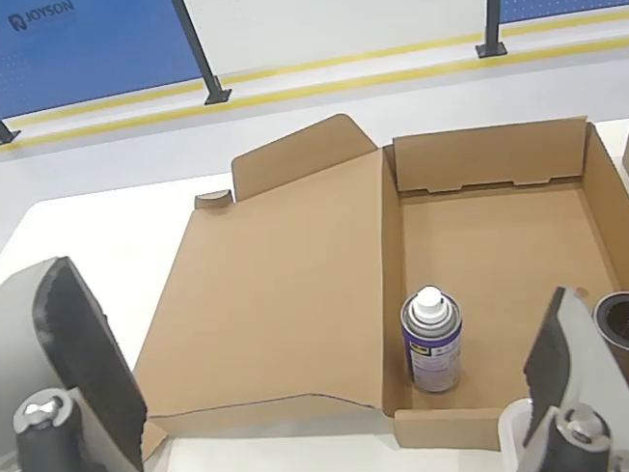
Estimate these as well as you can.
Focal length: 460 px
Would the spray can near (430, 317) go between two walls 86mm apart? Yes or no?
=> Yes.
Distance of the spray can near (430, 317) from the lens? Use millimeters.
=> Roughly 321mm.
